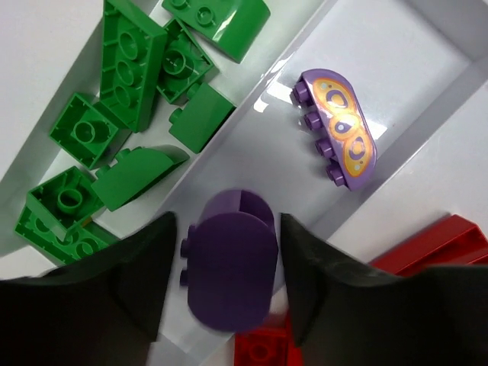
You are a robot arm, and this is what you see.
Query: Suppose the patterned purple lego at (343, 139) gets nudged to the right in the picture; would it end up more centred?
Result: no
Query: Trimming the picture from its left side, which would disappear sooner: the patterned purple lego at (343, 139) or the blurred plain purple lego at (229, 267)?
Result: the blurred plain purple lego
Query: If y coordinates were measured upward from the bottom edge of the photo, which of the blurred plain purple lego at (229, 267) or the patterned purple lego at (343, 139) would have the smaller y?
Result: the blurred plain purple lego
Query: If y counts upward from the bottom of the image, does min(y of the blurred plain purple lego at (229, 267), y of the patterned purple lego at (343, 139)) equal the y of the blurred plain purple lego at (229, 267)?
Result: yes
